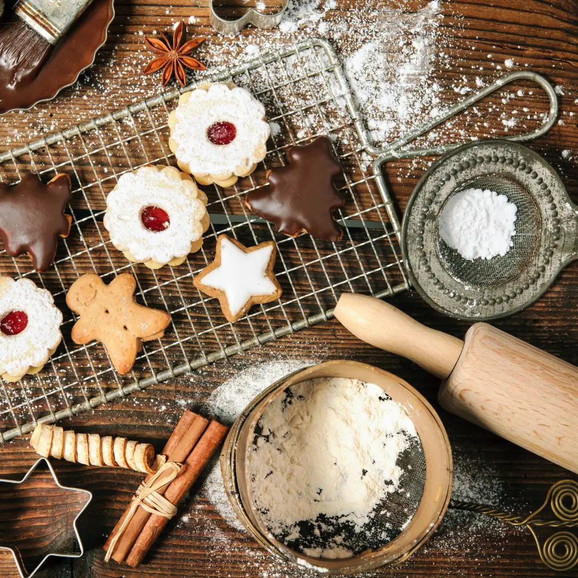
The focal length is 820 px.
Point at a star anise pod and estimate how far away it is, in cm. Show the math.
Location: (173, 55)
Opposite edges: (160, 82), (186, 28)
Apparent span = √((186 − 160)² + (82 − 28)²) = 60 px
Real span ≈ 3.0 cm
Distance from the camera = focal length × real span ÷ apparent span = 820 × 3.0 ÷ 60 = 41.0 cm
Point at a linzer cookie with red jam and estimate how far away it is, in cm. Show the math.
Location: (157, 215)
Opposite edges: (110, 191), (202, 242)
Apparent span = √((202 − 110)² + (242 − 191)²) = 105 px
Real span ≈ 5.0 cm
Distance from the camera = focal length × real span ÷ apparent span = 820 × 5.0 ÷ 105 = 39.0 cm
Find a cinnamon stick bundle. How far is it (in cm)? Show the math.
Location: (194, 461)
Opposite edges: (119, 562), (214, 420)
Apparent span = √((214 − 119)² + (562 − 420)²) = 171 px
Real span ≈ 8.4 cm
Distance from the camera = focal length × real span ÷ apparent span = 820 × 8.4 ÷ 171 = 40.3 cm
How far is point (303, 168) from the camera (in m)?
0.39
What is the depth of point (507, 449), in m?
0.42
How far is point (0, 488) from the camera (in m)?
0.41
